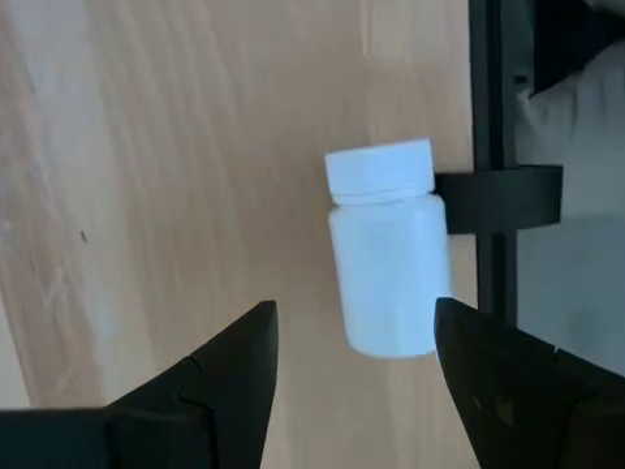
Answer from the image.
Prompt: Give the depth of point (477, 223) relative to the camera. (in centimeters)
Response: 16.8

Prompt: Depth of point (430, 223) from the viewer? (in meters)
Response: 0.136

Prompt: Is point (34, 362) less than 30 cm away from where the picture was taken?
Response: Yes

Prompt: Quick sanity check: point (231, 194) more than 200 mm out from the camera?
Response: No

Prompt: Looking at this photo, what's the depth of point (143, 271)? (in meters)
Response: 0.155

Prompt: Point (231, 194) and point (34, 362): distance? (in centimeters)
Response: 9.4

